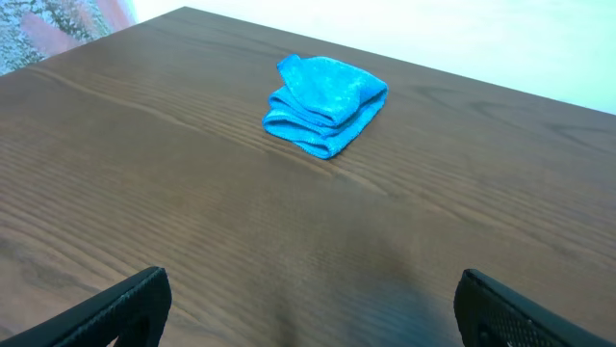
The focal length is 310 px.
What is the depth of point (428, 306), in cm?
24.1
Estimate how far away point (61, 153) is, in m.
0.323
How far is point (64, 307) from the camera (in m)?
0.215
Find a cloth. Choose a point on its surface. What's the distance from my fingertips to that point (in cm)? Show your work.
Where the fingertips would meet: pixel (307, 285), depth ≈ 9.5 cm
Cloth: pixel (325, 104), depth ≈ 36.8 cm
Ahead = object depth - fingertip depth = 36.8 - 9.5 = 27.3 cm
Right of the fingertips ≈ 1.9 cm
Down from the fingertips ≈ -11.6 cm
Total distance = √(ahead² + right² + down²) = √(27.3² + 1.9² + (-11.6)²) = 29.7 cm
